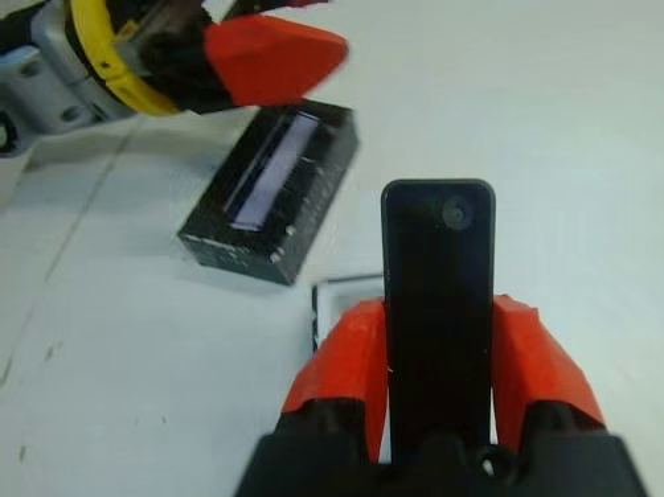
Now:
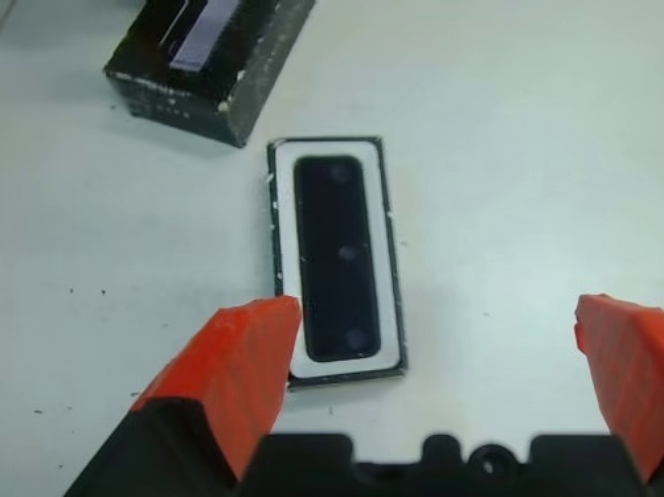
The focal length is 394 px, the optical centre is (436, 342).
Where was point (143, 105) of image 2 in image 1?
[210, 258]
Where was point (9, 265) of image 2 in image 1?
[86, 400]
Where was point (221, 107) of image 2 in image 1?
[273, 258]
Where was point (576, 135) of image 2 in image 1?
[592, 246]
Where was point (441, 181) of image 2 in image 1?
hidden
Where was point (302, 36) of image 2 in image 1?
[342, 187]
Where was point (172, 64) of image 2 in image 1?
[234, 225]
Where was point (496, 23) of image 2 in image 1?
[510, 157]
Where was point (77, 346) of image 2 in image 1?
[137, 475]
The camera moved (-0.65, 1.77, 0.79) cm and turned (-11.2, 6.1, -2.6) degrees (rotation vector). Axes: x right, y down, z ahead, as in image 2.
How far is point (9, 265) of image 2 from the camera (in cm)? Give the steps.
In image 1: (86, 400)
Lens distortion: too large to triangulate
Estimated depth ~ 15.9 cm
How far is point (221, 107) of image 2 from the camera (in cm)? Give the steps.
In image 1: (273, 258)
Lens distortion: small
Without the rotation = (273, 258) rotated by (11.2, -6.1, 2.6) degrees = (214, 156)
Disparity in y = 156 - 107 = 49 px
Pixels from centre = 156 - 342 = -186 px
Depth = (focal length * move down - pixels from centre * move ahead) / disparity = (394 * 1.77 - (-186) * 0.79) / 49 = (697.38 - (-146.94)) / 49 = 844.32 / 49 = 17.2 cm
